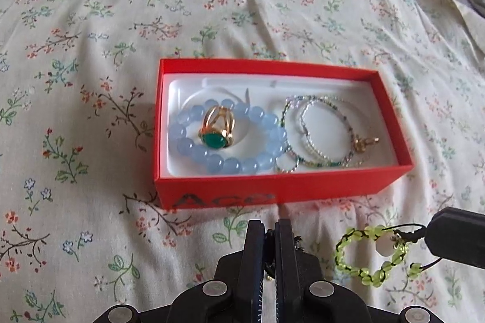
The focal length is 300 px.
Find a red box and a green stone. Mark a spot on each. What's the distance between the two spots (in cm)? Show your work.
Red box: pixel (216, 190), depth ≈ 18.3 cm
Green stone: pixel (214, 140), depth ≈ 19.1 cm
Difference across the image ≈ 3.1 cm
Depth difference = 19.1 - 18.3 = 0.8 cm
Distance = √(difference across the image² + depth difference²) = √(3.1² + 0.8²) = 3.2 cm
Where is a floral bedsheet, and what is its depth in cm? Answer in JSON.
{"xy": [59, 23], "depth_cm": 25.2}
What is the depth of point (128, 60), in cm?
25.0
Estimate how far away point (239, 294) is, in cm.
7.9
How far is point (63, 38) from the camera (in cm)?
23.9
